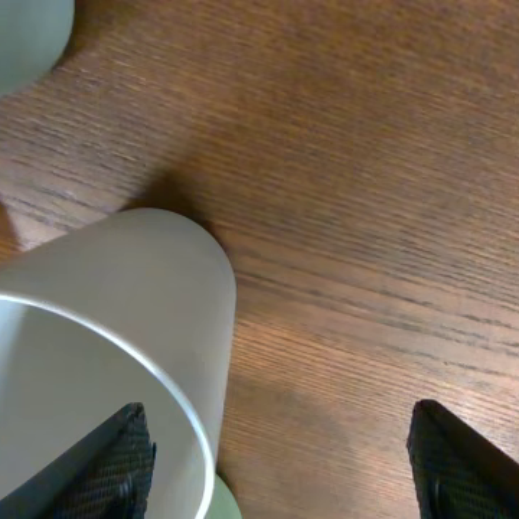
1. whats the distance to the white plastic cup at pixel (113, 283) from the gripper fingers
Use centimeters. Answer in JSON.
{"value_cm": 4.6}
